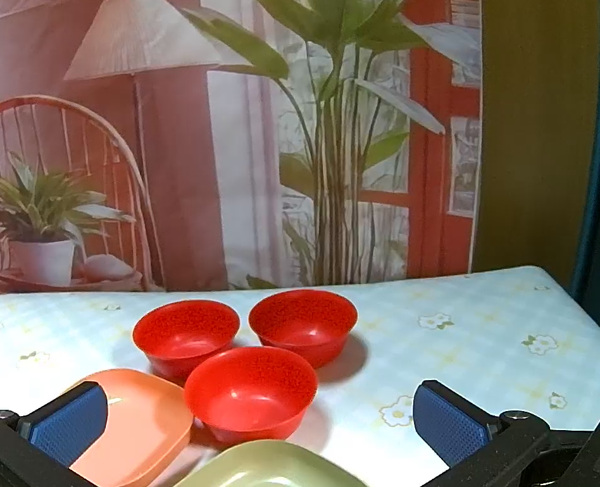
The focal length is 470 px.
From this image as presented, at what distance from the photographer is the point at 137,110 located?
0.665m

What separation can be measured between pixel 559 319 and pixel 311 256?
39.1cm

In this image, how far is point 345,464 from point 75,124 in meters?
0.623

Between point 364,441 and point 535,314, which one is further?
point 535,314

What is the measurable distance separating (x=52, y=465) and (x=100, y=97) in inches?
27.54

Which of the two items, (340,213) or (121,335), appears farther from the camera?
(340,213)

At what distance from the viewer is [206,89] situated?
0.653 metres

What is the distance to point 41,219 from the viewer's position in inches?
29.06

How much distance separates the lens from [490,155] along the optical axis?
67.8cm

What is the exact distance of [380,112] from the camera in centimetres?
65.8

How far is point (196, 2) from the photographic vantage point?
601 millimetres

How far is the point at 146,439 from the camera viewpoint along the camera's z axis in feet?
1.332

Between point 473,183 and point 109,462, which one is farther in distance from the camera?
point 473,183

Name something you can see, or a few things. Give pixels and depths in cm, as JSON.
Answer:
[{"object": "orange plate", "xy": [143, 432], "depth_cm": 41.2}, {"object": "creased printed backdrop", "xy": [131, 40], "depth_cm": 62.2}]

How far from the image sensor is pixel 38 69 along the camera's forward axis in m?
0.635

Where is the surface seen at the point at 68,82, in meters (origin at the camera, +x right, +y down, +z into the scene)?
(-0.354, -0.257, 0.645)

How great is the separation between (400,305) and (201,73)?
0.428 metres

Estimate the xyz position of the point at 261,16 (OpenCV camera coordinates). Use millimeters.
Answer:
(-48, -320, 610)
